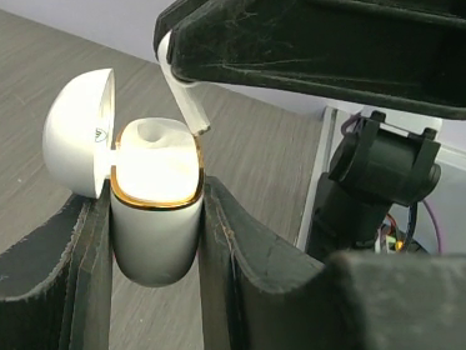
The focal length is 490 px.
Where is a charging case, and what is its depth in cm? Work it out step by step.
Location: (154, 169)
Opposite edges: (70, 83), (194, 253)
Apparent size = √((194 − 70)² + (253 − 83)²) = 210 px
Actual size ≈ 5.1 cm
Depth = focal length × actual size / apparent size = 490 × 5.1 / 210 = 11.9 cm
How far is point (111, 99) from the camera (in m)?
0.131
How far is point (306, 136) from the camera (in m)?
0.719
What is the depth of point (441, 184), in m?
0.673
